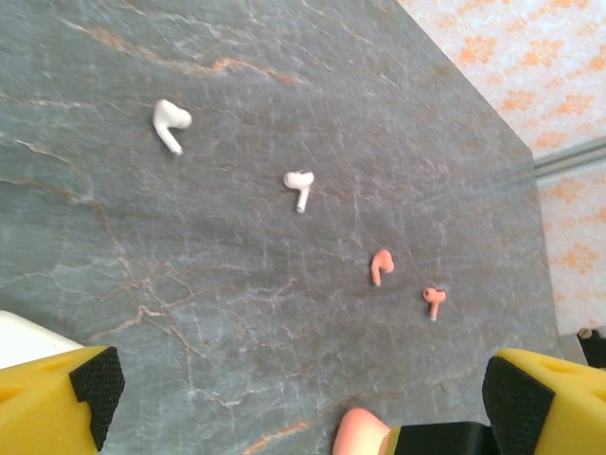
How far back from the lens is the table near (x=237, y=313)?
A) 23.6 cm
B) 48.3 cm
A) 23.6 cm
How far back from the lens is the surface at (x=137, y=237)?
A) 42.6 cm
B) 20.7 cm
B) 20.7 cm
How far back from the lens is the surface at (x=97, y=322)?
A) 44.2 cm
B) 18.5 cm
C) 28.6 cm
D) 11.9 cm
B) 18.5 cm
How far back from the lens is the surface at (x=441, y=77)?
A) 53.3 cm
B) 33.0 cm
A) 53.3 cm
How far back from the lens is the surface at (x=347, y=31)?
A) 19.6 cm
B) 39.6 cm
B) 39.6 cm
How far back from the lens is the surface at (x=334, y=352)?
A) 43.0 cm
B) 28.1 cm
B) 28.1 cm
